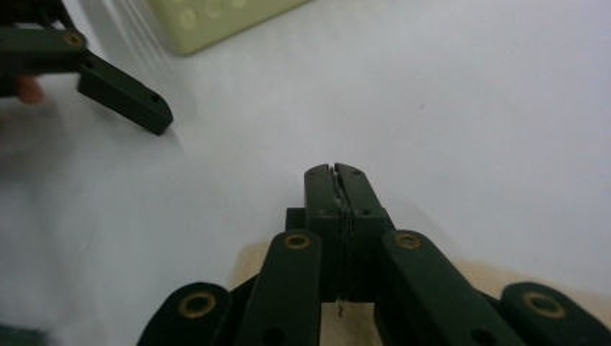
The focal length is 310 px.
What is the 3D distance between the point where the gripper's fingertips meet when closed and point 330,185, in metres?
0.019

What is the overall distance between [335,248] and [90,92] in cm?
13.0

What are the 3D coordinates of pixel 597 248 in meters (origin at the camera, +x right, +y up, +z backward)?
(0.112, -0.029, -0.120)

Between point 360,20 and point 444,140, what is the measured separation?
0.304 ft

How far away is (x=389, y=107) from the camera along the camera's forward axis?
0.157m

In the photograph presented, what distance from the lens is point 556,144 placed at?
141 mm

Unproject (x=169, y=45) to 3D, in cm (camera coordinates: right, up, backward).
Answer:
(-8.2, 7.7, -18.8)

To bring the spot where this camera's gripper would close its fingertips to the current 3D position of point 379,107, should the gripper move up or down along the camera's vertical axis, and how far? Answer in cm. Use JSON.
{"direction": "up", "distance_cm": 3.9}

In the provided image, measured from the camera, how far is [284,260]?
6.5 centimetres

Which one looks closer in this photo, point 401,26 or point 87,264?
point 87,264

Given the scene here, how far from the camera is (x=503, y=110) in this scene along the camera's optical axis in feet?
0.499

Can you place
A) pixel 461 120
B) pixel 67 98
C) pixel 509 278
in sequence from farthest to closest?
pixel 67 98
pixel 461 120
pixel 509 278

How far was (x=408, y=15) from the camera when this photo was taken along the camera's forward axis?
188mm

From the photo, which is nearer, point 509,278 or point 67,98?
point 509,278

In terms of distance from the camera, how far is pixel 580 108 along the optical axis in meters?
0.150

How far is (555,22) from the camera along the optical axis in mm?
178

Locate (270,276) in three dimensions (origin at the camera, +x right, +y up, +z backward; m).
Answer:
(-0.007, -0.020, -0.061)

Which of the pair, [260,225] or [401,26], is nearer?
[260,225]

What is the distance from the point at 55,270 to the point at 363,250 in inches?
5.10

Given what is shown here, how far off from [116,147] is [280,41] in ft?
0.351

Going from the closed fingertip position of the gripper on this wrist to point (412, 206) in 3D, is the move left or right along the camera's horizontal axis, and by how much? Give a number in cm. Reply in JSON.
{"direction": "right", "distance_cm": 3.7}

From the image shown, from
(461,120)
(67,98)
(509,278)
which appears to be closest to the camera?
(509,278)

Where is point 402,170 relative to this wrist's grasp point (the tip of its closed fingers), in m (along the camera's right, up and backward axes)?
(0.035, 0.007, -0.028)

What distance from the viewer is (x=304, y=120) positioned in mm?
156

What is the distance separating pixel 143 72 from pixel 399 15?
0.155 metres

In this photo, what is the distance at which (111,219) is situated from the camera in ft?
0.450

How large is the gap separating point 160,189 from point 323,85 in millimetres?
96
